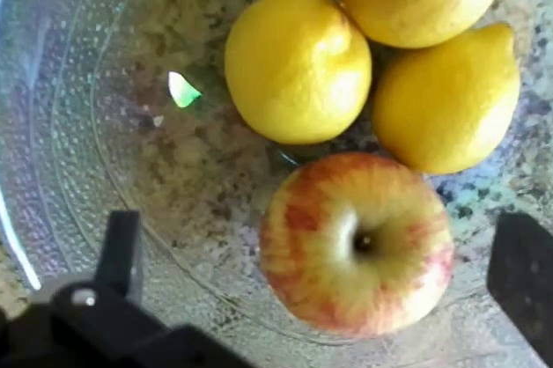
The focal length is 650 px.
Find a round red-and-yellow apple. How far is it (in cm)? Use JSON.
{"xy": [357, 241], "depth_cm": 26.8}
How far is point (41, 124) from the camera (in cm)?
25.0
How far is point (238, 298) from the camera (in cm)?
36.7
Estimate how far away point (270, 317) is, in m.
0.372
